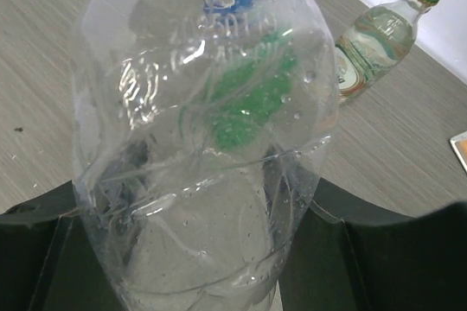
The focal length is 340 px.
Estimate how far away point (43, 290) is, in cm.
6.4
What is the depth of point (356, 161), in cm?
39.8
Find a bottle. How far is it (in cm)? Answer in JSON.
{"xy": [380, 38], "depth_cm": 33.4}
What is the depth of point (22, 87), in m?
0.343
